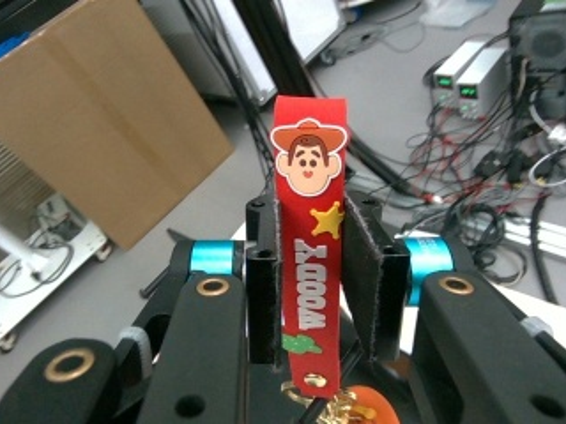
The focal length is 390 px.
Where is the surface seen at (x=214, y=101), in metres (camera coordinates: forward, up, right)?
(2.432, 0.704, -0.435)

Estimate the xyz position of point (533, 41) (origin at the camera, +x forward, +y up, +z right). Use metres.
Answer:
(1.074, 0.470, 0.688)

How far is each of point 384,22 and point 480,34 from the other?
25.80 inches

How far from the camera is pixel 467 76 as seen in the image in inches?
54.31

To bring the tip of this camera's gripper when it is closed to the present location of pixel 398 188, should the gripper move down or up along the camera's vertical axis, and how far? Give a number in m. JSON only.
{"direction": "up", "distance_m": 0.085}

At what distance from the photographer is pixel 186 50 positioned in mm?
2045

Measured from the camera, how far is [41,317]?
1688 millimetres

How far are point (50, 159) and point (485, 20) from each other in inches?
79.51

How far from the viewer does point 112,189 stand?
163.3 cm

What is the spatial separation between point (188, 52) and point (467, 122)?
56.96 inches

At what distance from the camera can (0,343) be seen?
63.10 inches

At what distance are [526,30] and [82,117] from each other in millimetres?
1503

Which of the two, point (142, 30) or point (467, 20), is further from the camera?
point (467, 20)

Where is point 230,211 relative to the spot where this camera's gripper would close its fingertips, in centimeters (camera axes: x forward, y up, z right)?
(156.5, 1.0, -23.5)

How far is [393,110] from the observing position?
1683mm

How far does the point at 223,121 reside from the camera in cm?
229.8

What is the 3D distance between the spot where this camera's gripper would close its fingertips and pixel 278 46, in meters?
1.066

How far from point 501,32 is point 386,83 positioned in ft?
1.715

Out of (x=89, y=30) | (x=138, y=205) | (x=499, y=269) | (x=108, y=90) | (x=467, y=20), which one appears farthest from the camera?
(x=467, y=20)

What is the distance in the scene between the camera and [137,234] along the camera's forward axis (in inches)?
69.85

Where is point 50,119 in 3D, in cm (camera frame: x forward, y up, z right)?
(138.9, 34.5, -86.4)

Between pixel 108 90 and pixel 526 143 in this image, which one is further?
pixel 108 90

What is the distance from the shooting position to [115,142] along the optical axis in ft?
5.186

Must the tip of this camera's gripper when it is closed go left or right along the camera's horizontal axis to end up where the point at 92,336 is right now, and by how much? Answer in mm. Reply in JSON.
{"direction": "left", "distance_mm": 746}

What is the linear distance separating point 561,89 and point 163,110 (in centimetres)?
144.2

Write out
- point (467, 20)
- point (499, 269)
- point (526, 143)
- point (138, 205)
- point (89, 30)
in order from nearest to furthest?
point (499, 269)
point (526, 143)
point (89, 30)
point (138, 205)
point (467, 20)
